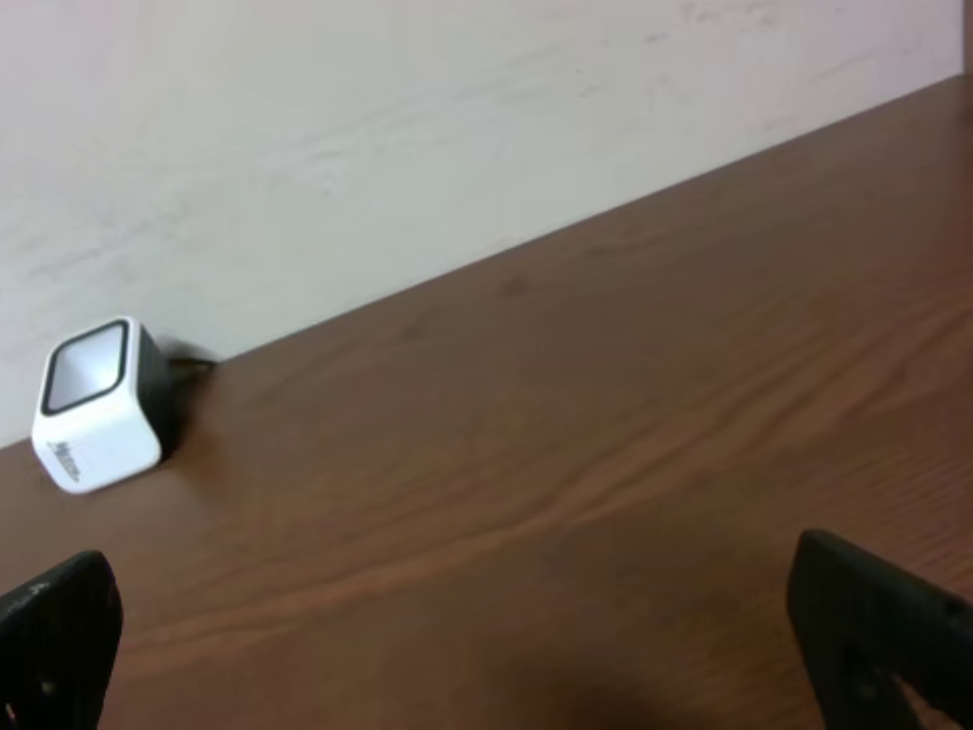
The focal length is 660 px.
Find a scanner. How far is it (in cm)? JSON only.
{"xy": [102, 406], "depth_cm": 47.3}
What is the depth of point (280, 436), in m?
0.475
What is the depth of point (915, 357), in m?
0.327
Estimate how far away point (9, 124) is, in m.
0.511
